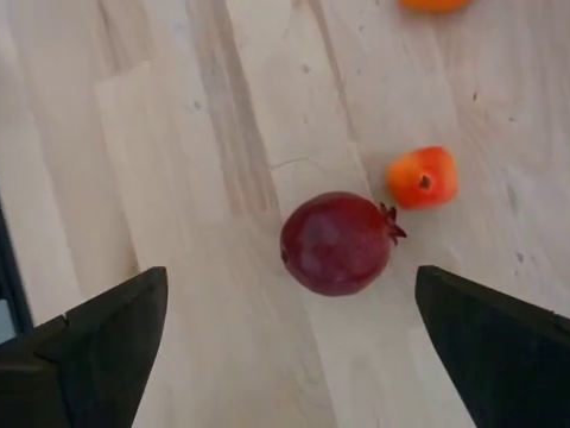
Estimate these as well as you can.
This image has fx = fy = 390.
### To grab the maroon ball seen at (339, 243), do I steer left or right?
Right

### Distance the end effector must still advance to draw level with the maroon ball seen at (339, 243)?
4.9 centimeters

